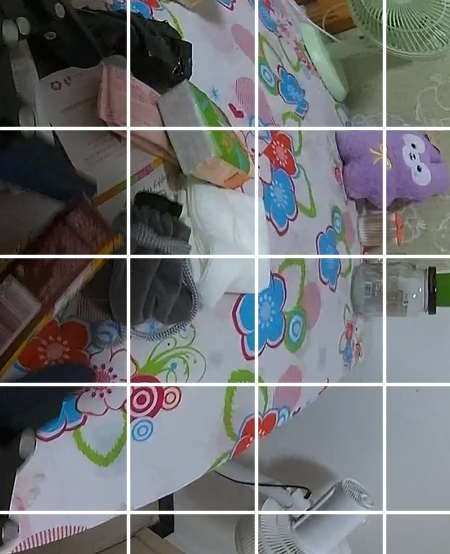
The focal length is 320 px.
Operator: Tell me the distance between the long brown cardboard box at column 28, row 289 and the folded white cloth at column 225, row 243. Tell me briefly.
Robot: Roughly 12.4 centimeters.
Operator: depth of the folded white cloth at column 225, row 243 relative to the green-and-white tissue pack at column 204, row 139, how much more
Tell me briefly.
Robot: By about 3.0 centimeters.
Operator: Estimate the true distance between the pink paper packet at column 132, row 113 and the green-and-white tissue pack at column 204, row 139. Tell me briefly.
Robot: approx 4.1 centimeters
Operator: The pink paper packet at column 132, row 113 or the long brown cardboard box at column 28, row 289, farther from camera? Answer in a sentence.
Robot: It's the pink paper packet.
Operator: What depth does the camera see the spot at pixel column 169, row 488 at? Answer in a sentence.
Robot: I'd estimate 18.9 centimeters.
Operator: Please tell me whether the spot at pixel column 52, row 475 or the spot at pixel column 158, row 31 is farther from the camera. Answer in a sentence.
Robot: It's the spot at pixel column 158, row 31.
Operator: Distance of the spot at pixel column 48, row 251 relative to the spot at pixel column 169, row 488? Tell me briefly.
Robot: Somewhere around 18.9 centimeters.
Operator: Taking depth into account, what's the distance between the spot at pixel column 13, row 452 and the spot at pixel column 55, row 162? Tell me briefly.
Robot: Approximately 8.2 centimeters.
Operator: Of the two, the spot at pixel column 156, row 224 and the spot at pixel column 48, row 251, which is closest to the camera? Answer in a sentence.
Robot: It's the spot at pixel column 48, row 251.
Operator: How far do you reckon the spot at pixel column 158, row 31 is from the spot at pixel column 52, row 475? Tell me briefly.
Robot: Somewhere around 26.1 centimeters.
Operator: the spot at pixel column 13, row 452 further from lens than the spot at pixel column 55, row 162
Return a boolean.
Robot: false
